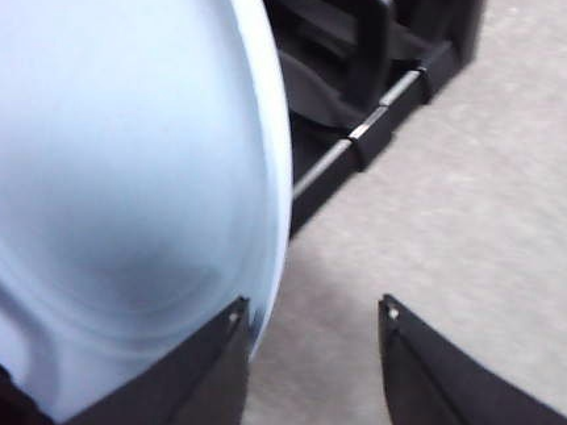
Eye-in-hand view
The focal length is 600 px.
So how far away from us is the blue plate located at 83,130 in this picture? 15.8 cm
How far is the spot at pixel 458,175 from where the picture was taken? 26.2 cm
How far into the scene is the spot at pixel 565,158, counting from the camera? 25.9 cm
